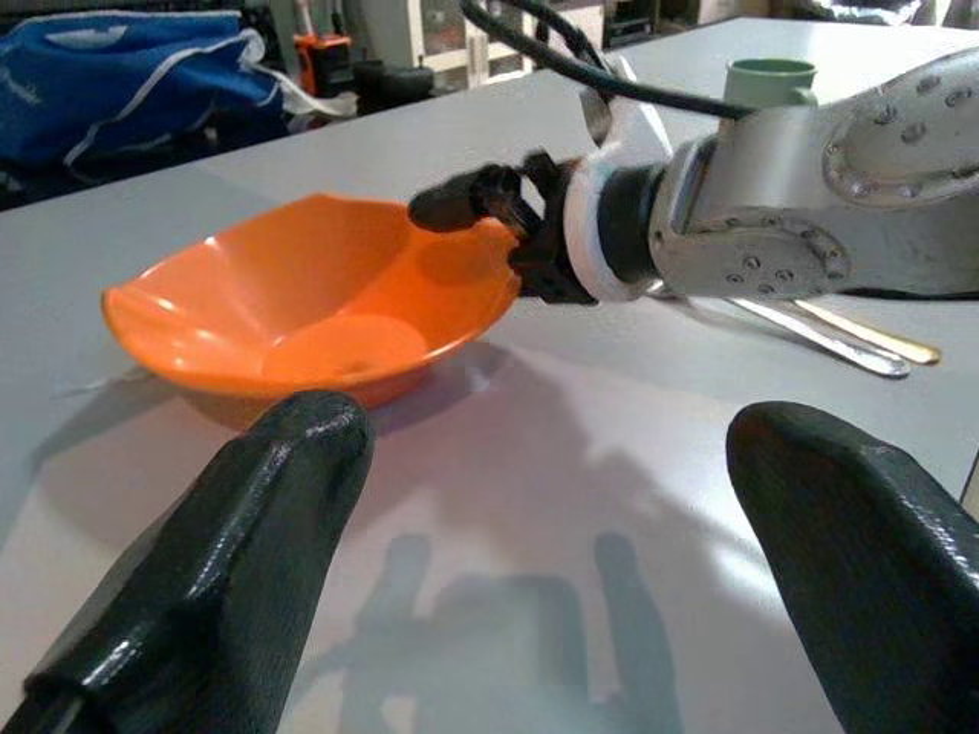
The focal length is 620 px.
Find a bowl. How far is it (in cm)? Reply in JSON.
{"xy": [306, 306], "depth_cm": 35.3}
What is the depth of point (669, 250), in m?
0.220
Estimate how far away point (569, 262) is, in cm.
25.8
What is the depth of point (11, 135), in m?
0.628
